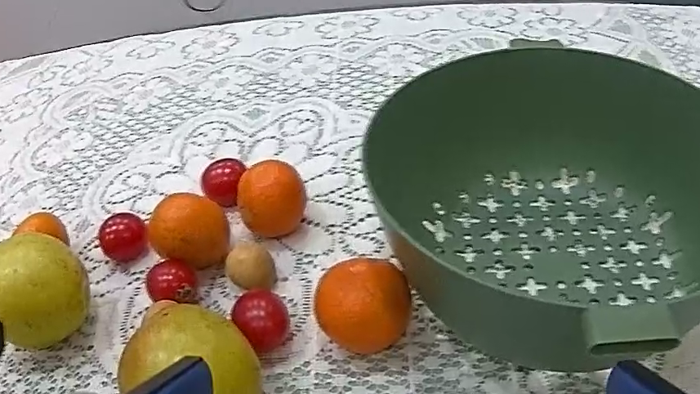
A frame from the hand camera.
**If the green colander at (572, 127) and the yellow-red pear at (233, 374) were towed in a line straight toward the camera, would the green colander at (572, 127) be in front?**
no

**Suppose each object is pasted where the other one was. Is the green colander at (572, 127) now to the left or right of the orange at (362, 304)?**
left

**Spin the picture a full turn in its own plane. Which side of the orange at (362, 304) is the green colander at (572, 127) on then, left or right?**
right

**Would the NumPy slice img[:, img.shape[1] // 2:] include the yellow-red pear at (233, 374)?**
no

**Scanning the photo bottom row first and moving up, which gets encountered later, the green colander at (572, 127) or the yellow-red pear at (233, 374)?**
the green colander

